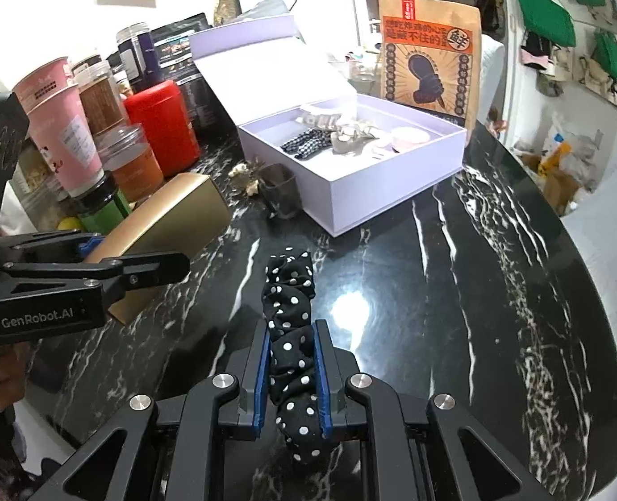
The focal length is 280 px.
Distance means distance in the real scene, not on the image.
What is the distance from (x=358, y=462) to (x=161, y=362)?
15.9 cm

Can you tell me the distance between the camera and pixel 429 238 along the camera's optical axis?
240 millimetres

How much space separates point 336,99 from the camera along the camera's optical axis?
410 millimetres

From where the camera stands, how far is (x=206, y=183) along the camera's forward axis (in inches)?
5.99

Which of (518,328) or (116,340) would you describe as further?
(116,340)

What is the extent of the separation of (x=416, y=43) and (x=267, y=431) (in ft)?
1.58

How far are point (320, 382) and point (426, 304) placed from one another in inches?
5.63

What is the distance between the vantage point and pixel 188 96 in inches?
16.79

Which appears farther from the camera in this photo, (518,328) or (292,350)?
(518,328)

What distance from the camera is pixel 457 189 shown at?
290mm

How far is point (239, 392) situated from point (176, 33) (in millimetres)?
598

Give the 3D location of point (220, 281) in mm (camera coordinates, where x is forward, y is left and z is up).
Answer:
(234, 77, -27)

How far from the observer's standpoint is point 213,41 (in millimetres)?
385

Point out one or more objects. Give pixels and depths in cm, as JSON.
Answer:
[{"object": "black white-dotted fabric scrunchie", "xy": [291, 307], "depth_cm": 11.2}, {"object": "black white-veined marble tabletop", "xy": [454, 307], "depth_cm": 18.7}, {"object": "brown paper bag", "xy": [429, 53], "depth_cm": 29.7}]

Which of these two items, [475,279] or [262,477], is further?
[475,279]

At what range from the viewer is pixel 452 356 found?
0.526 feet

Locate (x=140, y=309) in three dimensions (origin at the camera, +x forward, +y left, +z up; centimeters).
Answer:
(14.1, 10.0, -3.5)

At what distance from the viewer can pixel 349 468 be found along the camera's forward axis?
12.0 centimetres
